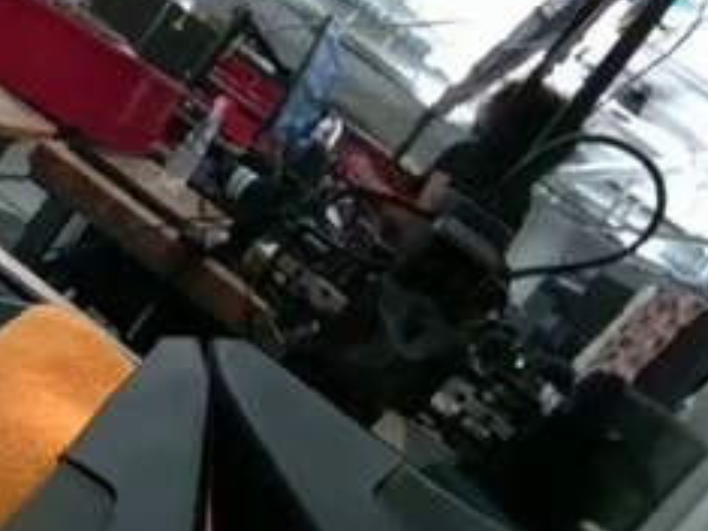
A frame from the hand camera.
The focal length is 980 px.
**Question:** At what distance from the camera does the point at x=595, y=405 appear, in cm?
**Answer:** 383.5 cm.

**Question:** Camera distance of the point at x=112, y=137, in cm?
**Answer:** 217.2 cm or so.

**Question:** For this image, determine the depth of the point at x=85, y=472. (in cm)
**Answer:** The point at x=85, y=472 sits about 7.1 cm away.

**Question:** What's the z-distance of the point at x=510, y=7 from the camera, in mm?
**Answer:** Maybe 5382 mm.

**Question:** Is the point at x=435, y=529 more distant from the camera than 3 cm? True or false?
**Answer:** true

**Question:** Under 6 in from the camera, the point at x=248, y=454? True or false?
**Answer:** true

